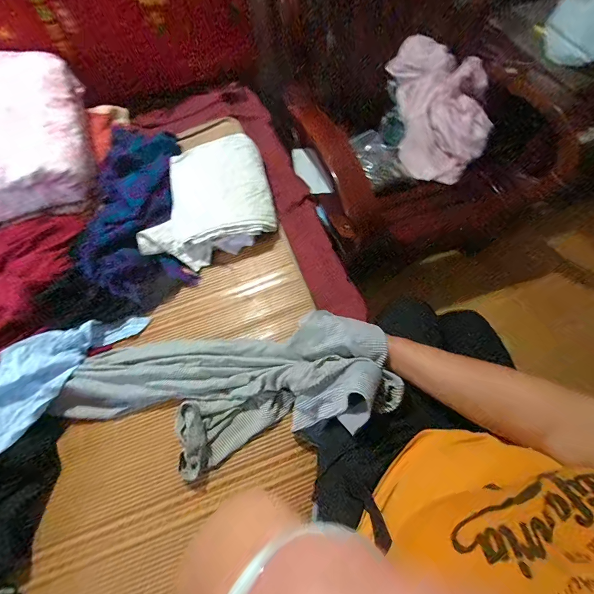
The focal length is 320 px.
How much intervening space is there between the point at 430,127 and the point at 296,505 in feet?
3.592

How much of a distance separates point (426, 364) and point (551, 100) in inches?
36.22

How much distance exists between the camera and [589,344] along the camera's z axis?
691 millimetres

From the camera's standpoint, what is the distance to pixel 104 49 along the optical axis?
81.9 cm

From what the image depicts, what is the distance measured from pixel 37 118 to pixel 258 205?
1.723 feet

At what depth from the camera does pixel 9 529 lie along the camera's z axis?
0.528m

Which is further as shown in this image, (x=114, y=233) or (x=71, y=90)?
(x=71, y=90)

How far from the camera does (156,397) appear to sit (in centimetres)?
61.7

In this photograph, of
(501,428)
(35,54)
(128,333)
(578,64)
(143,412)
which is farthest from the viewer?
(578,64)

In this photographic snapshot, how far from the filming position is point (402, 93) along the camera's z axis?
3.391 ft

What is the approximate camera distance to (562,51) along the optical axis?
0.961 meters

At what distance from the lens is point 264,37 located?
88.1 centimetres

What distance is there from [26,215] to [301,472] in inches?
33.15

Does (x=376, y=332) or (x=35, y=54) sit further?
(x=35, y=54)

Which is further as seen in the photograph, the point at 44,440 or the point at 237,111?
the point at 237,111

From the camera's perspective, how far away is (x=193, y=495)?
547 millimetres

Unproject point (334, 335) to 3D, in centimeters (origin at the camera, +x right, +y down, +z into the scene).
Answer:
(6.4, 6.5, 54.5)

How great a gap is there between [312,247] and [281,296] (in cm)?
16.4

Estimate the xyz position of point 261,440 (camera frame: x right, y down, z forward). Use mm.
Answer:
(-65, 262, 592)

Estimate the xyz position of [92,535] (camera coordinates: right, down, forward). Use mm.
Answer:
(-338, 394, 537)

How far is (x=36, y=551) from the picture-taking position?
0.526 m

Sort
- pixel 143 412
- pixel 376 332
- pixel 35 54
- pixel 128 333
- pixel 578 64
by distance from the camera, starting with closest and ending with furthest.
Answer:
pixel 376 332 → pixel 143 412 → pixel 128 333 → pixel 35 54 → pixel 578 64

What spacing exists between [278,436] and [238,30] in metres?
1.013
